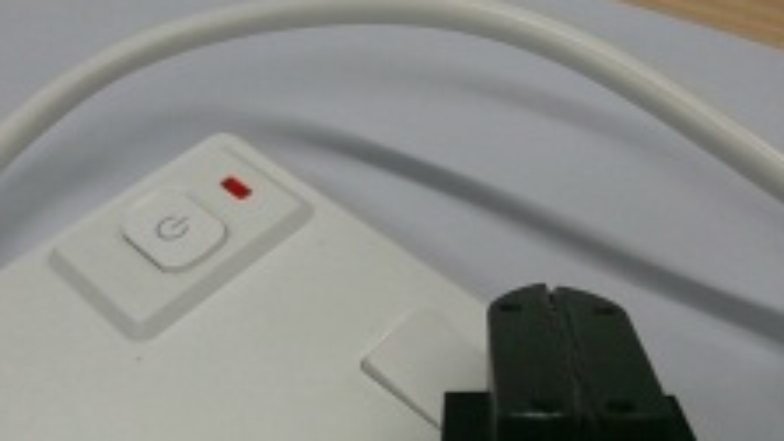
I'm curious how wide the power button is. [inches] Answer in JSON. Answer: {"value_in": 0.5}
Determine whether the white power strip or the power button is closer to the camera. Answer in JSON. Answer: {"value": "white power strip"}
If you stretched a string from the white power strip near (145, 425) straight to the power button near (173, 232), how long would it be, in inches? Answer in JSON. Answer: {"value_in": 1.4}
